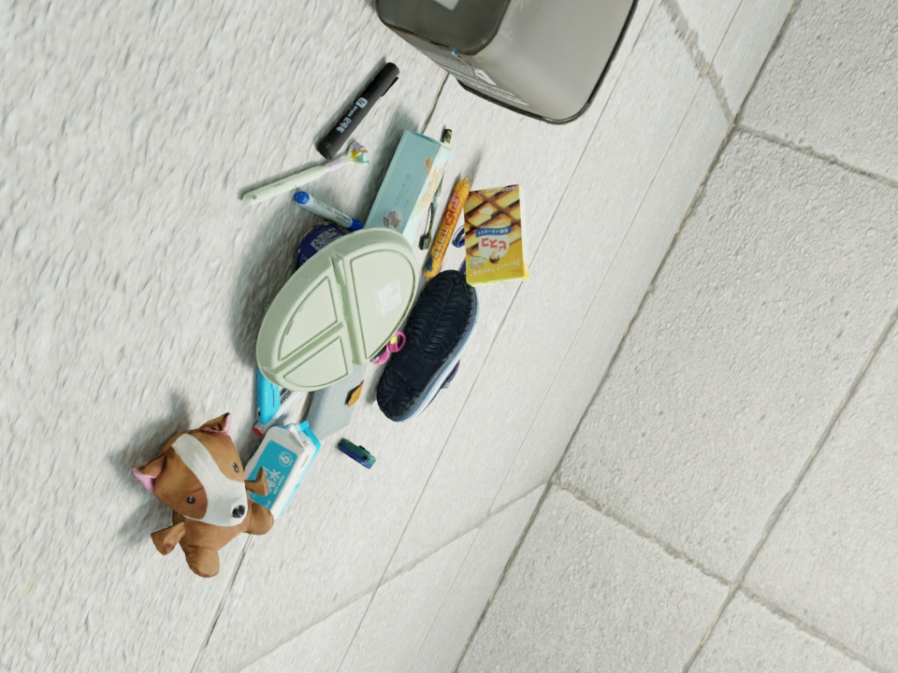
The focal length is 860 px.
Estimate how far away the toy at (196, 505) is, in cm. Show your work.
Edges: (148, 461), (217, 574)
Actual size ≈ 14.6 cm
Size in pixels = sqrt((217 - 148)^2 + (574 - 461)^2) = 132 px
Depth = focal length * actual size / size in pixels = 860 * 14.6 / 132 = 95.1 cm
